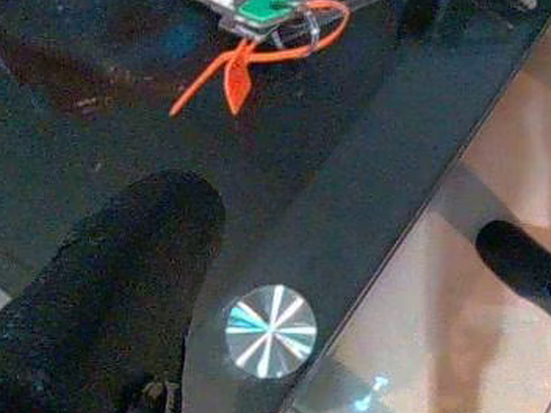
**Question:** Estimate how far from the lens the spot at (403, 94) is.
1. 12.0 cm 2. 21.9 cm 3. 6.6 cm
**Answer:** 2

**Question:** Please tell me whether the spot at (331, 238) or the spot at (47, 323) is farther from the camera.
1. the spot at (47, 323) 2. the spot at (331, 238)
**Answer:** 2

**Question:** Depth estimate for the spot at (121, 319), please.
1. 23.0 cm 2. 41.2 cm 3. 12.8 cm 4. 7.1 cm
**Answer:** 4

**Question:** Please tell me the depth of the spot at (500, 230) as seen from the camera.
1. 46.2 cm 2. 75.0 cm
**Answer:** 2

